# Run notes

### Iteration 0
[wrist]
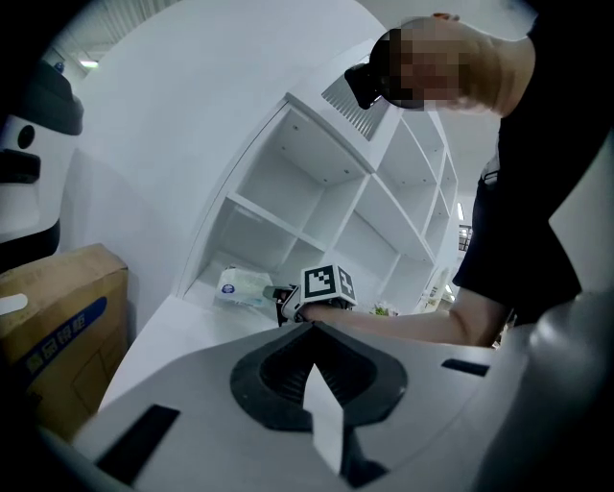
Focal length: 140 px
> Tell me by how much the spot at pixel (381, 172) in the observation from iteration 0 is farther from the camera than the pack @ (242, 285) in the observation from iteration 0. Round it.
0.36 m
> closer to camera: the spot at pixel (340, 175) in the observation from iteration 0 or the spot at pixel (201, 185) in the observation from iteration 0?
the spot at pixel (201, 185) in the observation from iteration 0

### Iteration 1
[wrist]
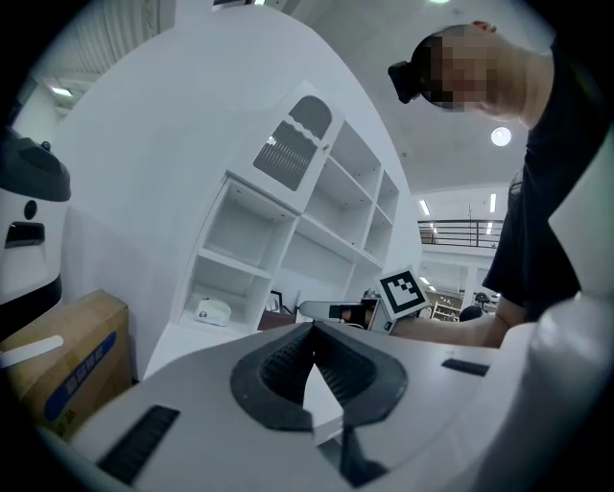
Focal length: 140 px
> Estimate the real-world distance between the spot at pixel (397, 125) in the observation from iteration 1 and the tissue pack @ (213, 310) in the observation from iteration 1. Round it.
5.45 m
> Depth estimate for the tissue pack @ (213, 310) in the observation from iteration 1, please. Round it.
0.42 m
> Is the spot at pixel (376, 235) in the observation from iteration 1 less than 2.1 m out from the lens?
yes
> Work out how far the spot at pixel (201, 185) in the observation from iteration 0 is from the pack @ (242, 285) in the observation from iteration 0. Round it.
0.27 m
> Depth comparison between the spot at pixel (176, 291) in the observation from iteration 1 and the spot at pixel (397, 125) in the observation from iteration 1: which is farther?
the spot at pixel (397, 125) in the observation from iteration 1
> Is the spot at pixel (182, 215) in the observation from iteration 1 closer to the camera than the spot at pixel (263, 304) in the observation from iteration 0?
no
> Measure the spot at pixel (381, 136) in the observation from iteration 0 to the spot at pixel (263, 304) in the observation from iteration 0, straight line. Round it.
0.57 m
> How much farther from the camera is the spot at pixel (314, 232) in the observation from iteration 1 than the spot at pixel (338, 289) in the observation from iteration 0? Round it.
0.49 m
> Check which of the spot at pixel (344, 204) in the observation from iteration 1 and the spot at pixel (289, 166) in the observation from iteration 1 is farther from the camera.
the spot at pixel (344, 204) in the observation from iteration 1
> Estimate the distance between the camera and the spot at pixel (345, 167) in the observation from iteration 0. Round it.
0.38 m
